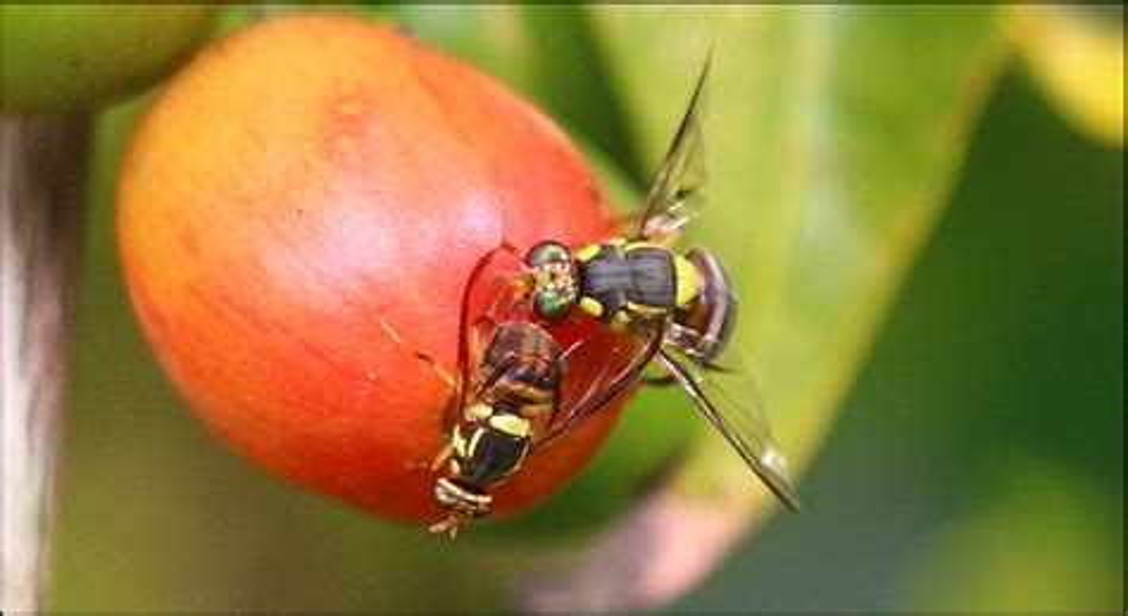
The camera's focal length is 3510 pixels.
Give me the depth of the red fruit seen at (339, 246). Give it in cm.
10.4

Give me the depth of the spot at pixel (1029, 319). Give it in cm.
15.3

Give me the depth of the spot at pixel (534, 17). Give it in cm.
12.5

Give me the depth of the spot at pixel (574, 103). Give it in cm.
12.6

